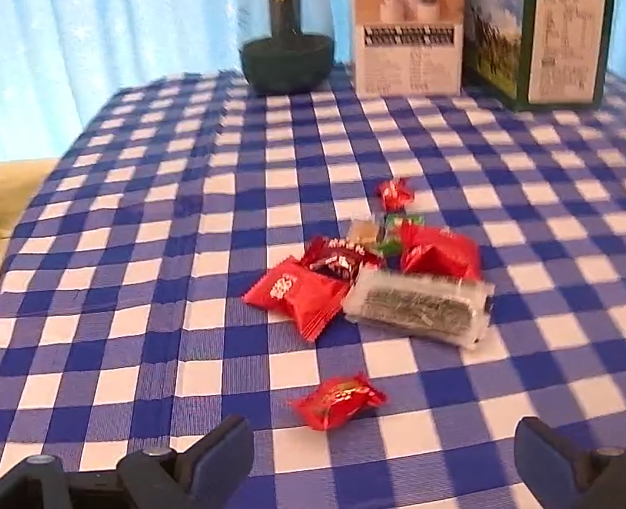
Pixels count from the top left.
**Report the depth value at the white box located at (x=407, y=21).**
58.5 cm.

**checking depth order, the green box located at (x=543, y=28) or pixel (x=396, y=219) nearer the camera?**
Pixel (x=396, y=219).

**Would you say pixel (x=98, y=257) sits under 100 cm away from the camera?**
Yes.

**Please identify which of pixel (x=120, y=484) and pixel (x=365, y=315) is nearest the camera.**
Pixel (x=120, y=484).

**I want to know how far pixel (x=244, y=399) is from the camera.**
28.6 cm.

